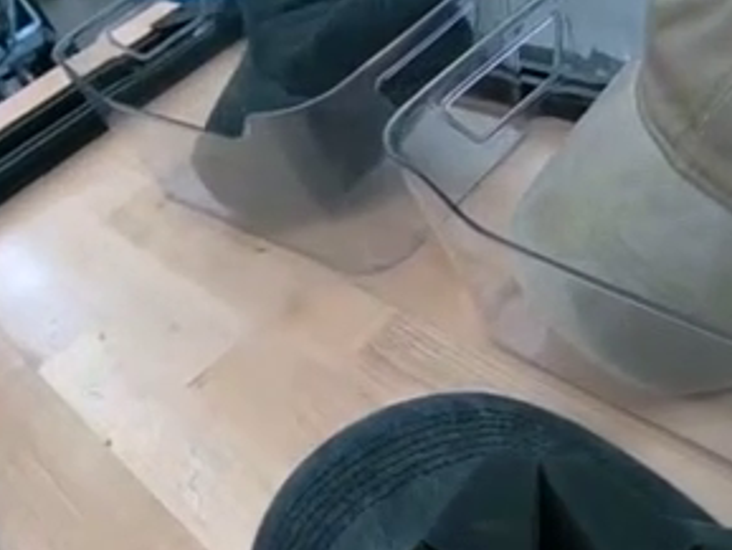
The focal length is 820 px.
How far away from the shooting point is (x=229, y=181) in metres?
0.464

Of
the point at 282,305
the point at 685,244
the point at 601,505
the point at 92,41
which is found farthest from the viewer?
the point at 92,41

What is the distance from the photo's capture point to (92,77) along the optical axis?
73.1 centimetres

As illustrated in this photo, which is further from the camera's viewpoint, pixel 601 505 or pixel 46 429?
pixel 46 429

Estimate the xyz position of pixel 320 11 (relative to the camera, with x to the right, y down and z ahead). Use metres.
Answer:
(-0.024, -0.147, 0.477)

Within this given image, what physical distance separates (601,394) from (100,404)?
0.260 metres

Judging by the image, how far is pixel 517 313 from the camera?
15.07 inches

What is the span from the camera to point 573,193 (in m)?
0.302

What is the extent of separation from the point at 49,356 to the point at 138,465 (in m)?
0.122

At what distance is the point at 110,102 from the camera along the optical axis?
2.234 feet

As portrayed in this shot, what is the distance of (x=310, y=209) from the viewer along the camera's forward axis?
46.7 centimetres

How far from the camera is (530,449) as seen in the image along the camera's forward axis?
29.4cm

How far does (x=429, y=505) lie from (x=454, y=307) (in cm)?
14.0

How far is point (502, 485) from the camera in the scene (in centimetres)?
8.8

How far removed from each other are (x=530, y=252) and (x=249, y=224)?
0.261 metres

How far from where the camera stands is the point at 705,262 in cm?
27.0

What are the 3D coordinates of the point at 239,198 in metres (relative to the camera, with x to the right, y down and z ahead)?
(-0.070, -0.042, 0.477)

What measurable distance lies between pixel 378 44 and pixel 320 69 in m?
0.039

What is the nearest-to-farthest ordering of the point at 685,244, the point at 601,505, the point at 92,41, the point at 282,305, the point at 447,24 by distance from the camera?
the point at 601,505, the point at 685,244, the point at 447,24, the point at 282,305, the point at 92,41

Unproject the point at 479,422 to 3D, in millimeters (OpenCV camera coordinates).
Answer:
(44, 56, 310)

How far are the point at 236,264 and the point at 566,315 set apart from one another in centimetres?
24.0

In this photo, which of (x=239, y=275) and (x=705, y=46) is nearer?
(x=705, y=46)
